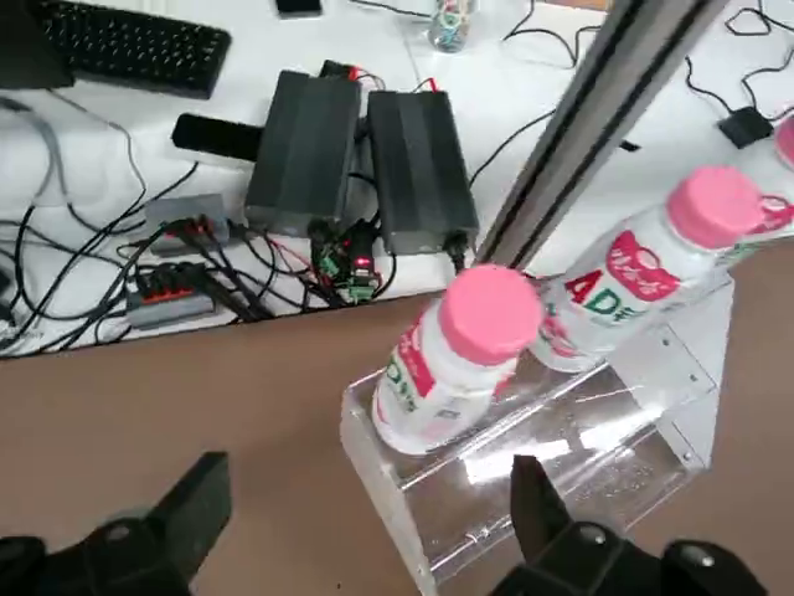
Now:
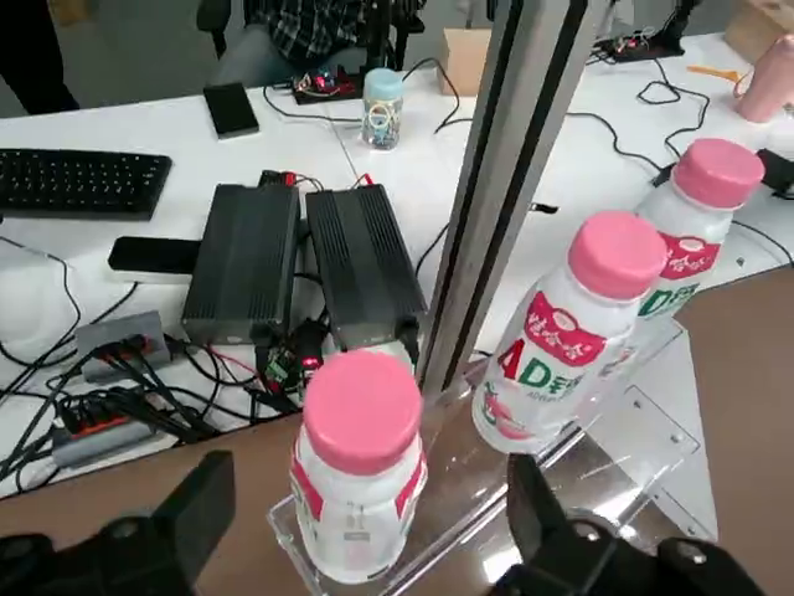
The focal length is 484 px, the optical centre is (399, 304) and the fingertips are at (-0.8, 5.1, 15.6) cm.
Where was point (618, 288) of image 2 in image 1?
[708, 238]
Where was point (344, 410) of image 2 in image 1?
[479, 311]
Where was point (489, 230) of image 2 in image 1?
[574, 164]
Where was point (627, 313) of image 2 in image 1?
[706, 261]
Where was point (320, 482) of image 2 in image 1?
[437, 366]
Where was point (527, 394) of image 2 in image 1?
[590, 319]
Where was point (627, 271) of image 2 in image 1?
[721, 223]
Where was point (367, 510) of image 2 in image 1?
[470, 394]
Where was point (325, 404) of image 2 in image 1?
[464, 305]
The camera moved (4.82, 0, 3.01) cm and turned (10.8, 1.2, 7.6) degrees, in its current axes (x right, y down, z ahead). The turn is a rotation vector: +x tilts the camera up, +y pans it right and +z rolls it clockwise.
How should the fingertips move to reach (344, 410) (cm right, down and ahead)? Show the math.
Match in image 1: (479, 311)
Lens distortion: small
Corrected for the turn = (479, 311) rotated by (-10.8, -1.2, -7.6) degrees = (476, 393)
Disparity in x = 476 - 344 = 132 px
Pixels from centre = 476 - 399 = 77 px
Depth = (focal length × move right - pixels from centre × move ahead) / disparity = (484 × 4.82 - 77 × 3.01) / 132 = (2332.88 - 231.77) / 132 = 2101.11 / 132 = 15.9 cm
Right of the camera = (x - centre x) × depth / focal length = (344 - 399) × 15.9 / 484 = -1.8 cm
Down from the camera = (y - centre y) × depth / focal length = (410 - 304) × 15.9 / 484 = 3.5 cm
Offset = (right, down, depth) - fingertips = (-1.8, 3.5, 15.9) - (-0.8, 5.1, 15.6) = (-1.0, -1.6, 0.3) cm
Between the fingers? maybe
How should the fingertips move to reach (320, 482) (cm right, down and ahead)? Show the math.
Match in image 1: (437, 366)
Lens distortion: small
Corrected for the turn = (437, 366) rotated by (-10.8, -1.2, -7.6) degrees = (443, 456)
Disparity in x = 443 - 320 = 123 px
Pixels from centre = 443 - 399 = 44 px
Depth = (focal length × move right - pixels from centre × move ahead) / disparity = (484 × 4.82 - 44 × 3.01) / 123 = (2332.88 - 132.44) / 123 = 2200.44 / 123 = 17.9 cm
Right of the camera = (x - centre x) × depth / focal length = (320 - 399) × 17.9 / 484 = -2.9 cm
Down from the camera = (y - centre y) × depth / focal length = (482 - 304) × 17.9 / 484 = 6.6 cm
Offset = (right, down, depth) - fingertips = (-2.9, 6.6, 17.9) - (-0.8, 5.1, 15.6) = (-2.1, 1.5, 2.3) cm
Between the fingers? no
